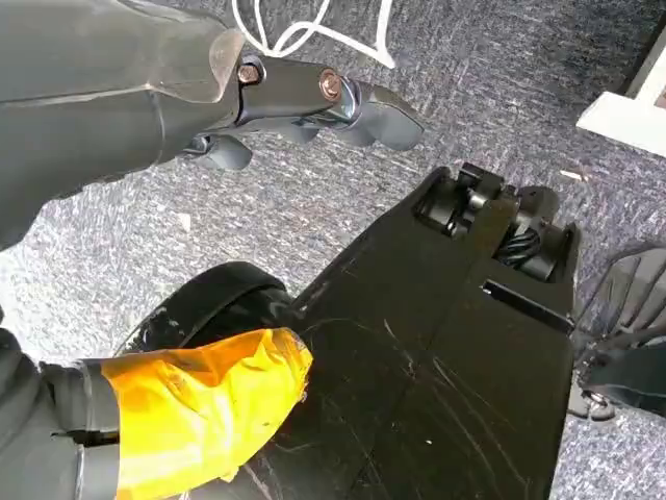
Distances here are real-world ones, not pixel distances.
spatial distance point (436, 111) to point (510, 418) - 0.578 m
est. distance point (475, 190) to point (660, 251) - 0.465 m
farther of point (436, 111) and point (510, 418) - Point (436, 111)
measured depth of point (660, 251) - 0.575 m
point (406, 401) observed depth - 0.145 m
